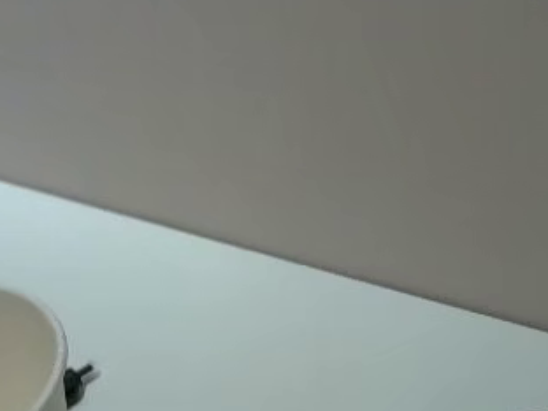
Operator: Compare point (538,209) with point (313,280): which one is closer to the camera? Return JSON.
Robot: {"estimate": "point (538,209)"}
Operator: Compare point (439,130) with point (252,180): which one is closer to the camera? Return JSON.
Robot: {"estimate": "point (439,130)"}
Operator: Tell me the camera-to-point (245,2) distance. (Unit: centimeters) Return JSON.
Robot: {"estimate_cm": 37.1}
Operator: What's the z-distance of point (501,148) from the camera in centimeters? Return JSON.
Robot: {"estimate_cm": 33.8}
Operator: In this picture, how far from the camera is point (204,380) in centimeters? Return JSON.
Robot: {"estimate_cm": 35.9}
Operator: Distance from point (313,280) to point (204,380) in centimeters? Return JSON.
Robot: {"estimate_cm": 9.8}
